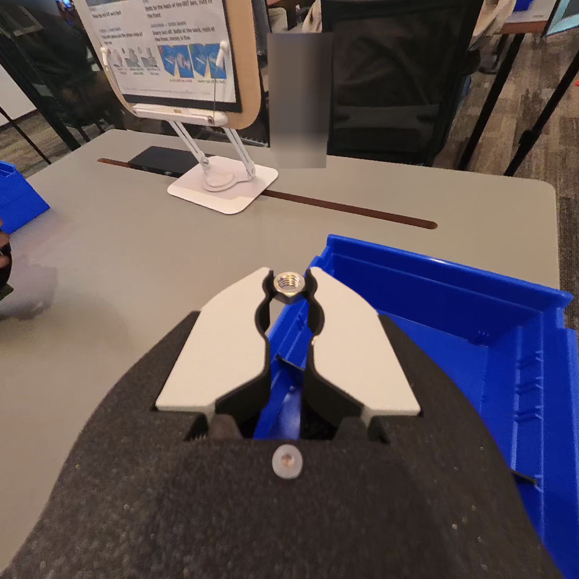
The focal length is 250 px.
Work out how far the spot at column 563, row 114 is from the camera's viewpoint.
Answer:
About 184.0 cm.
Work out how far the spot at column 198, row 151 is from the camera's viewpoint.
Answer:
About 56.8 cm.
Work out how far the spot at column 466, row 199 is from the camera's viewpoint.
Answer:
About 42.8 cm.
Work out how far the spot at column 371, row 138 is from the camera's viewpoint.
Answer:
About 108.0 cm.
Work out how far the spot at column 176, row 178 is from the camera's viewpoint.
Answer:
About 60.5 cm.
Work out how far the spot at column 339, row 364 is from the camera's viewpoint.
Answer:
About 7.5 cm.
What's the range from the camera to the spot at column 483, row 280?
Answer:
About 22.8 cm.
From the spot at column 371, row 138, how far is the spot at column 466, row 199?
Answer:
About 82.5 cm.
